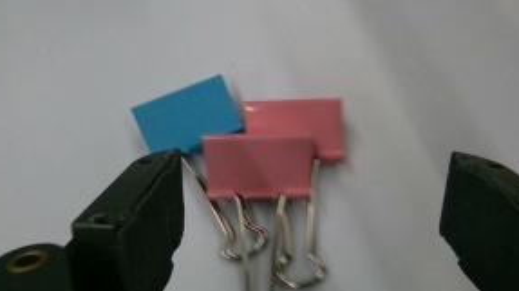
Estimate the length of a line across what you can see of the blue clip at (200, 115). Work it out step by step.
Actual size ≈ 4.1 cm
Endpoints: (144, 138), (235, 102)
Size in pixels = √((235 - 144)² + (138 - 102)²) = 98 px
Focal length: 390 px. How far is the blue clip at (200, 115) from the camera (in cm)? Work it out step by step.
Depth = focal length × actual size / size in pixels = 390 × 4.1 / 98 = 16.3 cm
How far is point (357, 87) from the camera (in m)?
0.193
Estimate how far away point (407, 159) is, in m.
0.175
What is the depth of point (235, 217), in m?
0.164
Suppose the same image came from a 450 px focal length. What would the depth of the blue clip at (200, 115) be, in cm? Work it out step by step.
Depth = focal length × actual size / size in pixels = 450 × 4.1 / 98 = 18.8 cm
